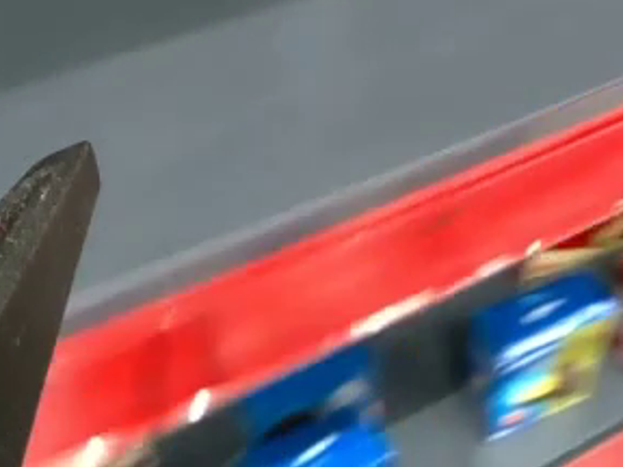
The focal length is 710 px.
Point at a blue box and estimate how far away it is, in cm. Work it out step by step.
Position in the image: (544, 331)
Edges: (477, 379), (618, 319)
Size in the image = √((618 - 477)² + (379 - 319)²) = 153 px
Actual size ≈ 11.2 cm
Depth = focal length × actual size / size in the image = 710 × 11.2 / 153 = 52.0 cm
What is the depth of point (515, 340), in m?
0.502
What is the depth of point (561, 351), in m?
0.516
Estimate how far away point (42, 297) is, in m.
0.101
